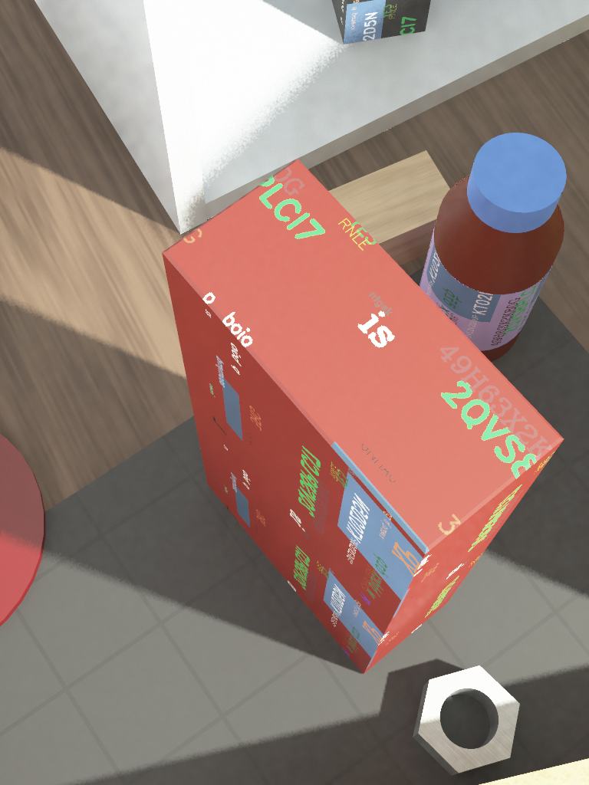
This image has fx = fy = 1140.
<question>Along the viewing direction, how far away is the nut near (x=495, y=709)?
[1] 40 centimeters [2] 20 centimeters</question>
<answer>1</answer>
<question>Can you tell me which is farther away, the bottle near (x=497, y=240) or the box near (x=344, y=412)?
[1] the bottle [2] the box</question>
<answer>1</answer>
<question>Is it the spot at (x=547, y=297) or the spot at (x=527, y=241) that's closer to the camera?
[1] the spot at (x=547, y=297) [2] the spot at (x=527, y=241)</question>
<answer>2</answer>
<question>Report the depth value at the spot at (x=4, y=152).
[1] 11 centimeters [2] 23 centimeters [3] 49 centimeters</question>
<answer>3</answer>
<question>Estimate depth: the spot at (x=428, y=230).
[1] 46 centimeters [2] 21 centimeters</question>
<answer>1</answer>
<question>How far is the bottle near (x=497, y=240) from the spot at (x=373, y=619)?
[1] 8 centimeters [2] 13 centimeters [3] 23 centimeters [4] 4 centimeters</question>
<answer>2</answer>
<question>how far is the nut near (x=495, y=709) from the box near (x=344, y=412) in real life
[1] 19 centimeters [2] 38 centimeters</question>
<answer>1</answer>
